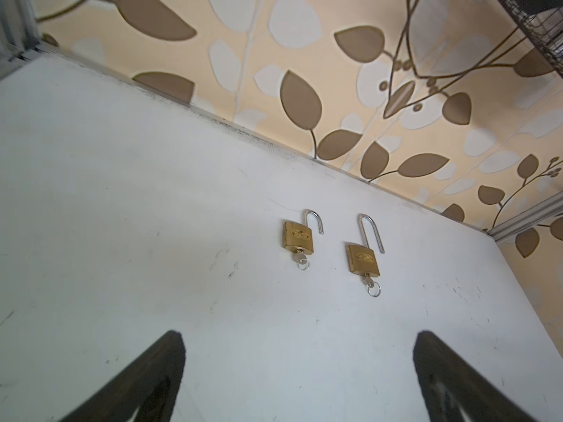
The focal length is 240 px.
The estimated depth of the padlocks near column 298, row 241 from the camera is 35.1 cm.
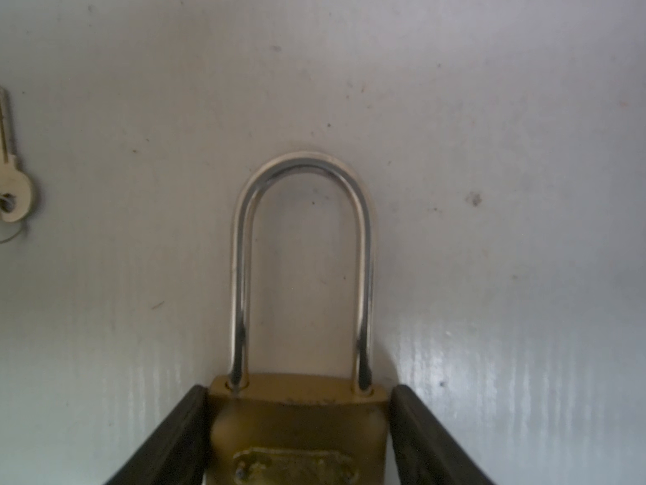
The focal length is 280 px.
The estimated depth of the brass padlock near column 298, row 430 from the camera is 8.0 cm.
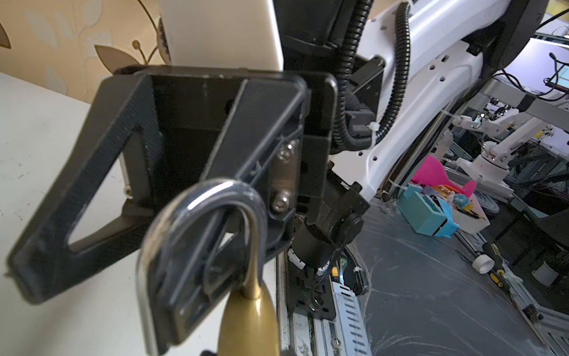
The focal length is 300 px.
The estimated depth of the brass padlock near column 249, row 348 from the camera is 7.3 cm.
